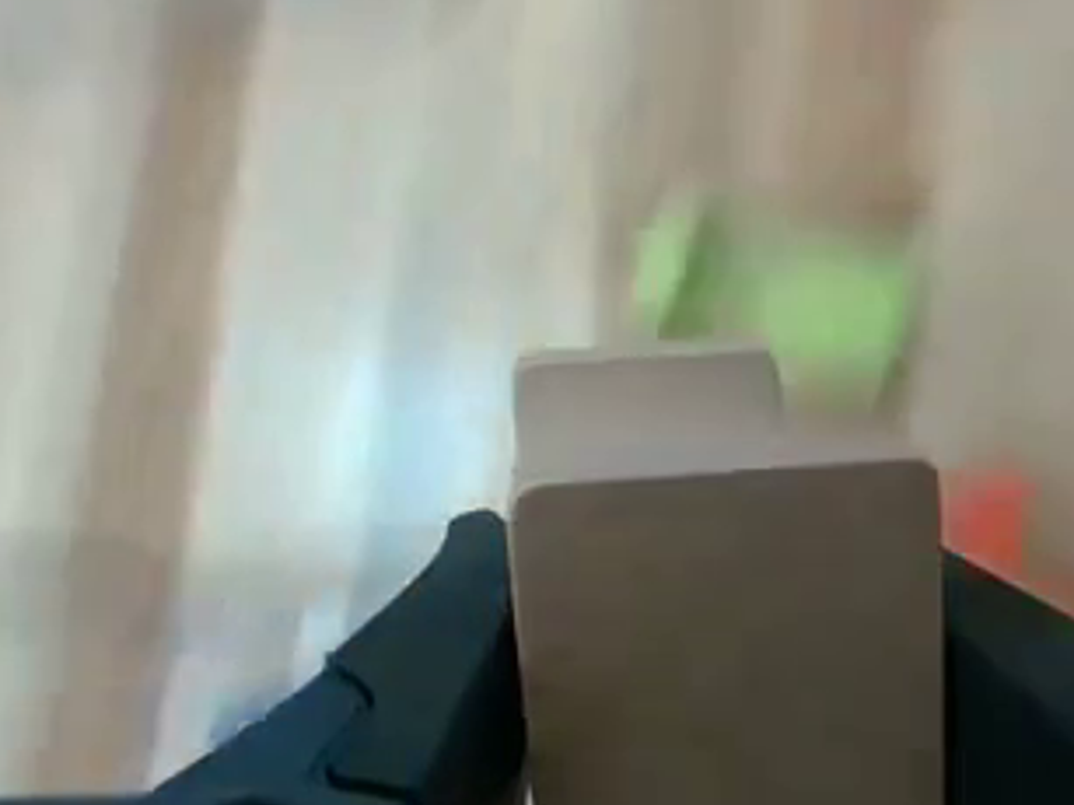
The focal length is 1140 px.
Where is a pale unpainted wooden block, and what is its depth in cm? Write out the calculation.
Location: (725, 561)
Opposite edges: (523, 667), (941, 629)
Size in pixels = √((941 - 523)² + (667 - 629)²) = 420 px
Actual size ≈ 3.0 cm
Distance = focal length · actual size / size in pixels = 1140 · 3.0 / 420 = 8.1 cm
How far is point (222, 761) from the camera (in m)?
0.063
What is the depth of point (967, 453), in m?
0.280
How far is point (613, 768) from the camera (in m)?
0.080
